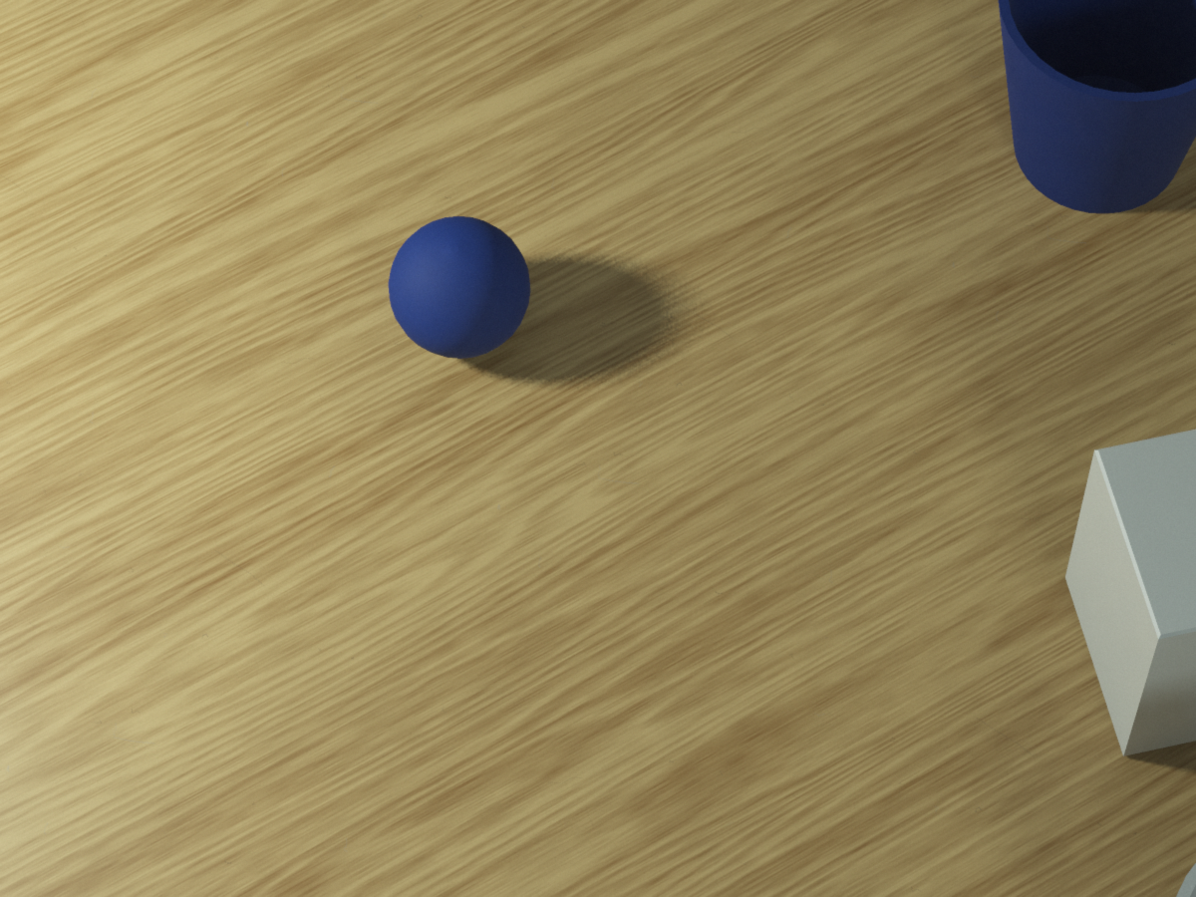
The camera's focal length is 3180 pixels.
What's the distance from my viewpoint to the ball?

93.5 cm.

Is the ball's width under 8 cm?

Yes.

